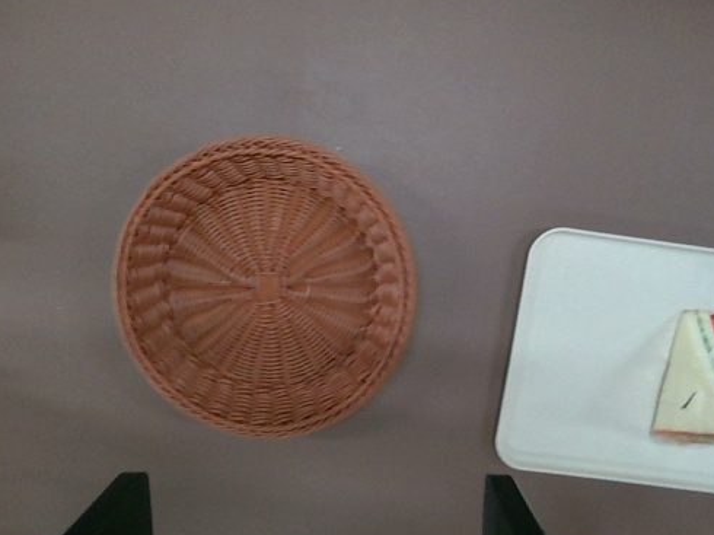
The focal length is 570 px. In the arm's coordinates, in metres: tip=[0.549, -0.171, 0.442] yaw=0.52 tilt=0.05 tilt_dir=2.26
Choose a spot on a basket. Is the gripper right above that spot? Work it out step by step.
Basket: at (264, 284)
Going straight down, the gripper lands at: (353, 301)
Offset right in the picture ≈ -0.092 m
Offset up in the picture ≈ 0.019 m
Picture right, in the arm's axes = (cos(yaw), sin(yaw)) = (cos(0.52), sin(0.52)) = (0.868, 0.497)
Picture up, in the arm's axes = (-sin(yaw), cos(yaw)) = (-0.497, 0.868)
Move = offset right × picture right + offset up × picture up = -0.092 × (0.868, 0.497) + 0.019 × (-0.497, 0.868) = (-0.089, -0.029) m
Goal = tip + move = (0.549, -0.171) + (-0.089, -0.029) = (0.460, -0.200) m
Distance to move = √((-0.089)² + (-0.029)²) = 0.094 m
Lined up (within 0.02 m)? 0.094 ≥ 0.02, so no
